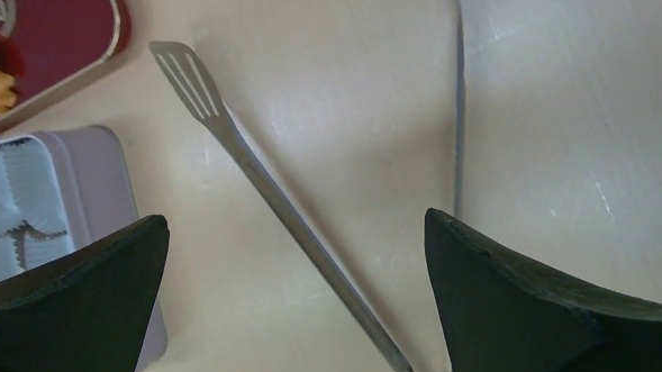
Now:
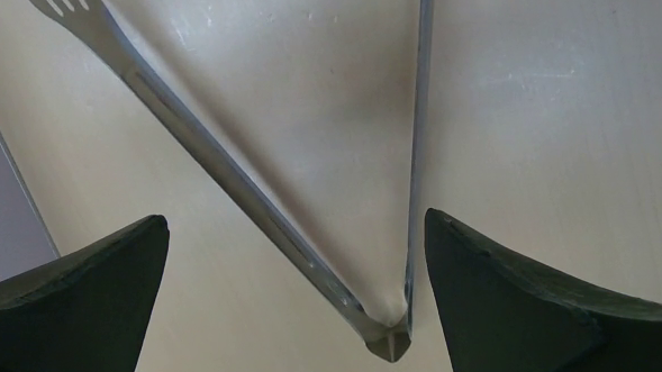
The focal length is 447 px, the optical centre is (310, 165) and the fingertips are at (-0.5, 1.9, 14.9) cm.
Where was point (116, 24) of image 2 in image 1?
[235, 125]
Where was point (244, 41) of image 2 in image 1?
[325, 140]
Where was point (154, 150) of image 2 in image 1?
[250, 220]
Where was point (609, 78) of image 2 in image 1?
[611, 177]
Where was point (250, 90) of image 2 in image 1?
[327, 177]
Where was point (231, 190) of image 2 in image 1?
[308, 256]
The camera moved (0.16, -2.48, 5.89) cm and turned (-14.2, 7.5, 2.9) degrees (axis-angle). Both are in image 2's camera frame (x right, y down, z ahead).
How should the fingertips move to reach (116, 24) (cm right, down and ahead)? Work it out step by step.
Match in image 1: (235, 125)
Lens distortion: small
With the camera's turn undone = (235, 125) rotated by (14.2, -7.5, -2.9) degrees = (162, 11)
Parallax in x = 162 - 116 = 46 px
Pixels from centre = 162 - 310 = -148 px
Depth = (focal length * move right - pixels from centre * move ahead) / parallax = (447 * 0.16 - (-148) * 5.89) / 46 = (71.52 - (-871.72)) / 46 = 943.24 / 46 = 20.5 cm
Right of the camera: about -9.0 cm
Down from the camera: about -6.6 cm
Offset = (right, down, depth) - fingertips = (-9.0, -6.6, 20.5) - (-0.5, 1.9, 14.9) = (-8.5, -8.5, 5.6) cm
If I closed now, would that point be between the fingertips? no
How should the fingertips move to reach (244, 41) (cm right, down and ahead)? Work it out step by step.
Match in image 1: (325, 140)
Lens distortion: small, but the shift is too small to rely on once the turn is undone
Depth: about 19.3 cm
Right of the camera = (x - centre x) * depth / focal length = (244 - 310) * 19.3 / 447 = -2.8 cm
Down from the camera = (y - centre y) * depth / focal length = (41 - 165) * 19.3 / 447 = -5.4 cm
Offset = (right, down, depth) - fingertips = (-2.8, -5.4, 19.3) - (-0.5, 1.9, 14.9) = (-2.3, -7.3, 4.4) cm
If I closed now, would that point be between the fingertips? no
